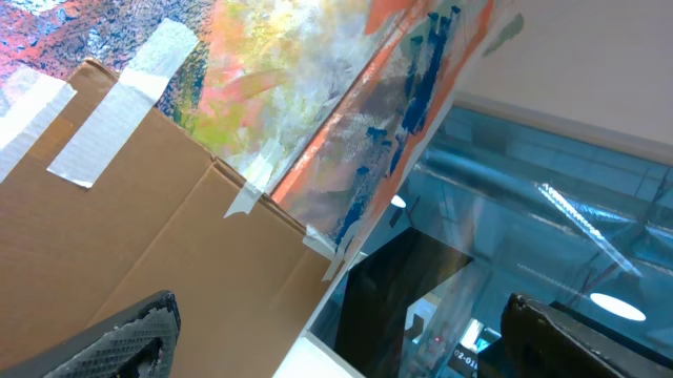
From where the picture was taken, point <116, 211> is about 45.7 cm away.
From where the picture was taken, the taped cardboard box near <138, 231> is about 49.1 cm away.
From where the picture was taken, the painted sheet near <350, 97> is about 74.3 cm away.
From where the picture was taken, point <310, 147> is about 70.8 cm away.
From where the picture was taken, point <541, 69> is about 101.3 cm away.
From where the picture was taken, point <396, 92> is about 87.7 cm away.
